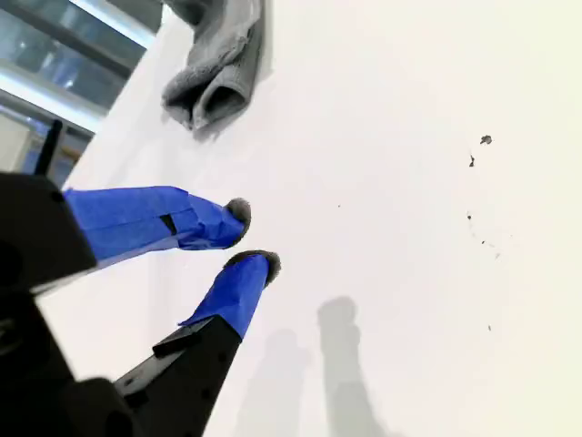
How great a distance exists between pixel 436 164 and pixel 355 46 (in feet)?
0.362

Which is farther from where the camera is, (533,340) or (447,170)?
(447,170)

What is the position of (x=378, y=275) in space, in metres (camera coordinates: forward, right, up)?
(0.166, 0.034, -0.023)

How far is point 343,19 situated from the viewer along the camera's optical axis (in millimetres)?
263

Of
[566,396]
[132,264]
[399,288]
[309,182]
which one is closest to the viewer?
[566,396]

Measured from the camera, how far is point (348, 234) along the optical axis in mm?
186

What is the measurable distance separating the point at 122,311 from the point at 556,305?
0.302 meters

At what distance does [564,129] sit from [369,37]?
131 millimetres

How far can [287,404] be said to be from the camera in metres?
0.176

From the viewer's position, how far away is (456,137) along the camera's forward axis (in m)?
0.162

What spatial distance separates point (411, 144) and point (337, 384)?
0.104m

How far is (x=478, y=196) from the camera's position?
0.480ft

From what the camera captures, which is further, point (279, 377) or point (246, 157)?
point (246, 157)

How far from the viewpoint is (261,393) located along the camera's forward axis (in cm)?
19.0

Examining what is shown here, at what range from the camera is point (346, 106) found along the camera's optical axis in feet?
0.732

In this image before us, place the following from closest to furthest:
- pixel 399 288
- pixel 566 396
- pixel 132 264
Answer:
pixel 566 396, pixel 399 288, pixel 132 264

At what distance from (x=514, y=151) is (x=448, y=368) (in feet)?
0.251

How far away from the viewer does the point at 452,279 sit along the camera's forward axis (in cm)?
14.3

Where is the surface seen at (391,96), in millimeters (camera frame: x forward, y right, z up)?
(199, 47, 58)

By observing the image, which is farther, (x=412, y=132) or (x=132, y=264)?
(x=132, y=264)

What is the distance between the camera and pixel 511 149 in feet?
0.472

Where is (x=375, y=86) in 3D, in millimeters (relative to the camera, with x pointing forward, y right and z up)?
(211, 41, 68)

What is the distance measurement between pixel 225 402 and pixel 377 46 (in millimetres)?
201
